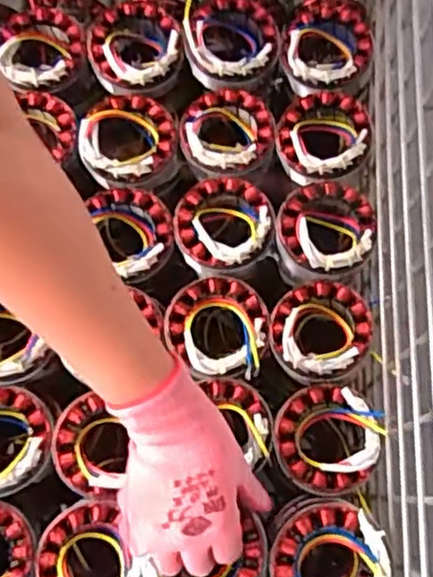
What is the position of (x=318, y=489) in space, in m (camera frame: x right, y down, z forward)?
(0.079, 0.157, 0.530)

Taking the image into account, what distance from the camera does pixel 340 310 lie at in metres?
0.586

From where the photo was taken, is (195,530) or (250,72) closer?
(195,530)

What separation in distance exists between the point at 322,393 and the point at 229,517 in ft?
0.489

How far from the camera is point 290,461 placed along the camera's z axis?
54.0cm

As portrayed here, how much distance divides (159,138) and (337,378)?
272 millimetres

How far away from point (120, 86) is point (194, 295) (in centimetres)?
21.4

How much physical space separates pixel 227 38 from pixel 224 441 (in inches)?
16.51

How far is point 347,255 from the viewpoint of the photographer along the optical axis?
563 mm

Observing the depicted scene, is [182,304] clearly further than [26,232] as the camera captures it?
Yes

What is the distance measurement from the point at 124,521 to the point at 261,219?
275mm

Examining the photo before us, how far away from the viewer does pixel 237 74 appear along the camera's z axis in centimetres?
63.8

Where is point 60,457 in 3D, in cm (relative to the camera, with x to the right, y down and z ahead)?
(-12.2, 13.4, 56.2)

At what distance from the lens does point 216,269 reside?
1.996ft

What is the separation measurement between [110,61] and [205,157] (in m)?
0.131

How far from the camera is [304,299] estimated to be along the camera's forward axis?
0.587 m

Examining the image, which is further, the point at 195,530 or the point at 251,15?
the point at 251,15

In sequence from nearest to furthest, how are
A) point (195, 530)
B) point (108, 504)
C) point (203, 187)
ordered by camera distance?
point (195, 530) → point (108, 504) → point (203, 187)

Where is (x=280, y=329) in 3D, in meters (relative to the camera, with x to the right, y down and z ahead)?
(0.054, 0.035, 0.578)

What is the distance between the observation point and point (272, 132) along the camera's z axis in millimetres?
630

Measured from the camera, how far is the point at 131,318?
427mm

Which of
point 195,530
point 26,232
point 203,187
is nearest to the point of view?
point 26,232

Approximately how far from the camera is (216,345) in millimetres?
658
